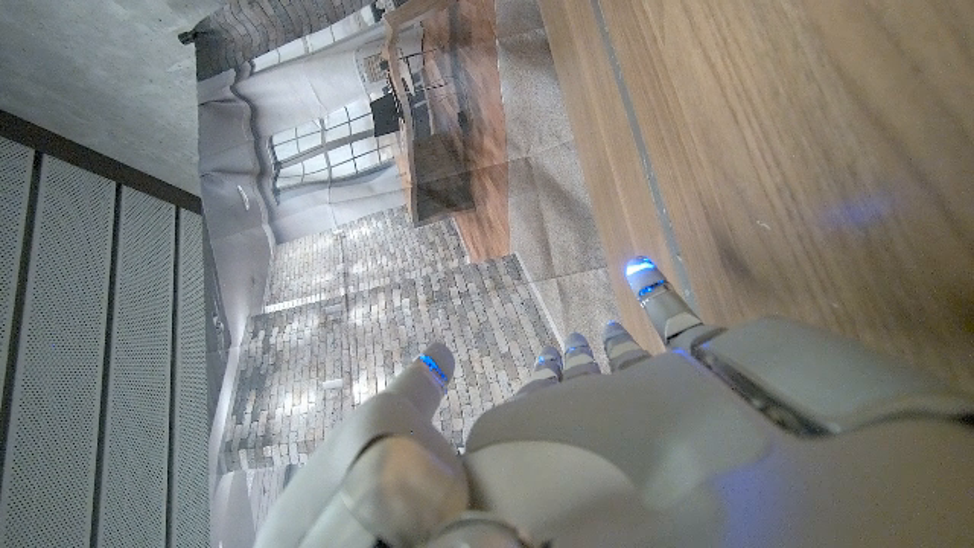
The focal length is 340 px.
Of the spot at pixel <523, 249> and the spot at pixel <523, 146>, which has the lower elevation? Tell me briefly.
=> It's the spot at pixel <523, 146>.
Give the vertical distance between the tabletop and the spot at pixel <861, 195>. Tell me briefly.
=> It's 0 millimetres up.
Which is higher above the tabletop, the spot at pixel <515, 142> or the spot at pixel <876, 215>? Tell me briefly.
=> The spot at pixel <515, 142> is higher.
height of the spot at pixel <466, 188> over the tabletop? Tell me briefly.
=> It's 201 millimetres up.
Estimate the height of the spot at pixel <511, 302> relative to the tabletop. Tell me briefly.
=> Its height is 159 millimetres.
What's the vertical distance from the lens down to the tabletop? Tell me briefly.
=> The camera is at 97 millimetres.
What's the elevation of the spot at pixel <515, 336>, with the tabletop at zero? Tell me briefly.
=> It's 164 millimetres up.
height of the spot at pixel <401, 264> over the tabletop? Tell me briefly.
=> Its height is 350 millimetres.
